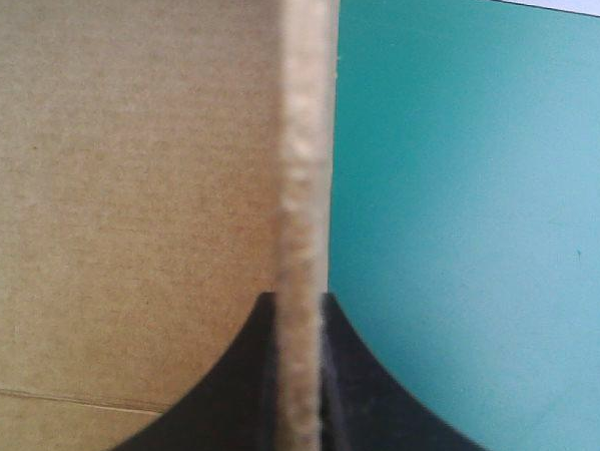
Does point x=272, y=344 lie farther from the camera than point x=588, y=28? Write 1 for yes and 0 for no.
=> 0
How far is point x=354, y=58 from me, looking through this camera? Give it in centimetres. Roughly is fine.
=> approximately 44cm
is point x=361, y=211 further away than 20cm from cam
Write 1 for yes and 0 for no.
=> 1
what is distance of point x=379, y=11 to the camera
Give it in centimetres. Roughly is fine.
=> approximately 43cm
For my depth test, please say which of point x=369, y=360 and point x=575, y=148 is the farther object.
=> point x=575, y=148
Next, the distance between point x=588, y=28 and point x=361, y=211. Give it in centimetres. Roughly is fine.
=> approximately 23cm
